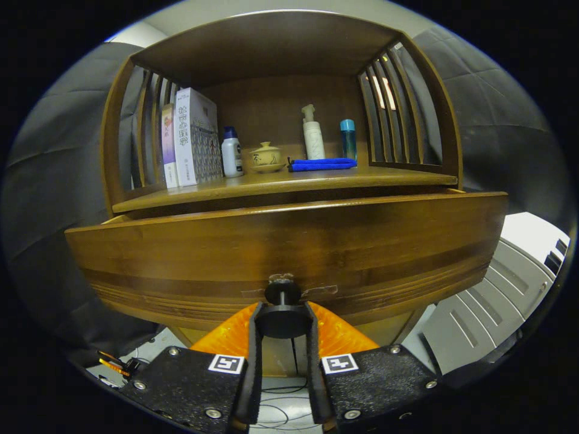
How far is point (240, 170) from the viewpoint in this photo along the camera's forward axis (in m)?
0.433

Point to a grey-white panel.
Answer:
(503,286)

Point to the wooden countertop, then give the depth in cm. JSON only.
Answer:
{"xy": [386, 178], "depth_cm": 21.5}

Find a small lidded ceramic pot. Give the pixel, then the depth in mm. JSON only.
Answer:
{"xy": [266, 157], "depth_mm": 419}

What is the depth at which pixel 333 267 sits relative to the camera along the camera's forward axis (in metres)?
0.144

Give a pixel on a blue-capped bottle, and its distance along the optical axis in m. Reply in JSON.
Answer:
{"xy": [348, 137], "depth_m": 0.429}

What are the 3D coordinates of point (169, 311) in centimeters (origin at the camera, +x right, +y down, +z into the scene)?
(-12.7, 11.4, 15.8)

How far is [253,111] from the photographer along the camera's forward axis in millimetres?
489

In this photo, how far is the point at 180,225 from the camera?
13.3 centimetres

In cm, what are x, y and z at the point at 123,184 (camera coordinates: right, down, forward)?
(-28.2, -6.9, 24.5)

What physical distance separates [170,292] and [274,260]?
112 mm

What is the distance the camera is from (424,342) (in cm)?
46.8

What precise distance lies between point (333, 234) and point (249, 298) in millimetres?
92

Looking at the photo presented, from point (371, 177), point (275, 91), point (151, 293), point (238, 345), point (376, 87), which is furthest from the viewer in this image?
point (275, 91)

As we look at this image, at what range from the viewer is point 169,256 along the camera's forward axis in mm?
140

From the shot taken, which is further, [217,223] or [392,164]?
[392,164]

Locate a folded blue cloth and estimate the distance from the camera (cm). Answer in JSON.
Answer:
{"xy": [321, 162], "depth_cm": 38.6}

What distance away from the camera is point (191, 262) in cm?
14.2

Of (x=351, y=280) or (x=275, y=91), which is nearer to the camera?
(x=351, y=280)

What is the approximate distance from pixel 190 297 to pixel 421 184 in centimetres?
31.0

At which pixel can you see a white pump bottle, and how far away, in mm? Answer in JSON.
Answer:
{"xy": [312, 136], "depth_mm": 439}

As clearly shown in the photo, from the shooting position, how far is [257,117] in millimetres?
496

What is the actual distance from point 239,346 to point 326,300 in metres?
0.096
